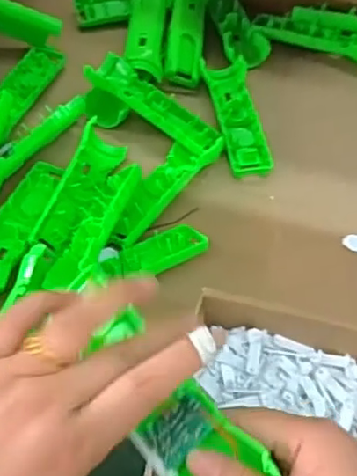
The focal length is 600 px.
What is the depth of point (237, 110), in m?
0.652
